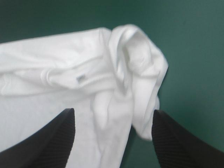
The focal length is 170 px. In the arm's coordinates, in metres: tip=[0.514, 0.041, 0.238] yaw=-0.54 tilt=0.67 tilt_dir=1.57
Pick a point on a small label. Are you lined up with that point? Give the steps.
Small label: at (80, 78)
Going straight down, the gripper lands at: (147, 116)
Gap right in the image ~ -0.116 m
Gap up in the image ~ 0.062 m
Image right, in the arm's axes = (cos(yaw), sin(yaw)) = (cos(-0.54), sin(-0.54)) = (0.858, -0.514)
Image up, in the arm's axes = (-sin(yaw), cos(yaw)) = (0.514, 0.858)
Move = gap right * image right + gap up * image up = -0.116 * (0.858, -0.514) + 0.062 * (0.514, 0.858) = (-0.068, 0.113) m
Goal = tip + move = (0.514, 0.041) + (-0.068, 0.113) = (0.446, 0.154) m
Distance to move = sqrt((-0.068)**2 + 0.113**2) = 0.132 m
Lined up (within 0.02 m)? 0.132 >= 0.02, so no
